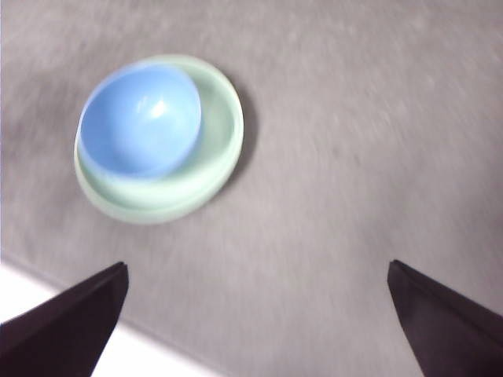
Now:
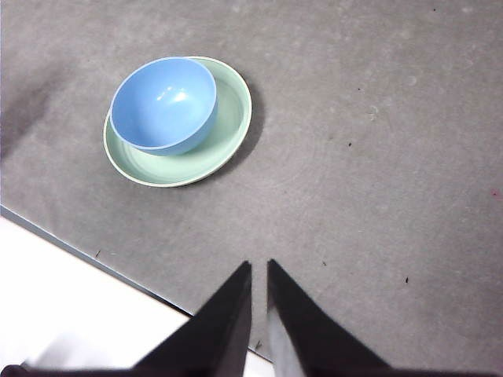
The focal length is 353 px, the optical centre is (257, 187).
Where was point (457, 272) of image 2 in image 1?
hidden
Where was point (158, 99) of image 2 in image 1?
[134, 113]
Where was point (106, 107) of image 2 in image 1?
[76, 119]
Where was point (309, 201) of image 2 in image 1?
[313, 230]
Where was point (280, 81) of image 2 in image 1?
[274, 83]
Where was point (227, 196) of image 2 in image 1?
[221, 225]
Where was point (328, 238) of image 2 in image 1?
[337, 273]
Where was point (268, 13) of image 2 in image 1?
out of view
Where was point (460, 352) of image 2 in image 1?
out of view
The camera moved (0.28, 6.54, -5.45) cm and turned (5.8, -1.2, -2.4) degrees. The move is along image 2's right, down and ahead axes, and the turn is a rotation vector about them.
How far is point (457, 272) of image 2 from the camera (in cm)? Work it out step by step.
Same point in image 1: hidden, so can't triangulate
Estimated depth ≈ 35.1 cm
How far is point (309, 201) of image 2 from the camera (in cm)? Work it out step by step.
Same point in image 1: (313, 230)
Lens distortion: small
With the camera's turn undone = (313, 230) rotated by (-5.8, 1.2, 2.4) degrees = (319, 270)
Shift in y = 270 − 201 = 69 px
Pixels from centre = 270 − 187 = 83 px
Depth = (focal length × move down − pixels from centre × move ahead) ÷ shift = (353 × 6.54 − 83 × (-5.45)) ÷ 69 = (2308.62 − (-452.35)) ÷ 69 = 2760.97 ÷ 69 = 40.0 cm
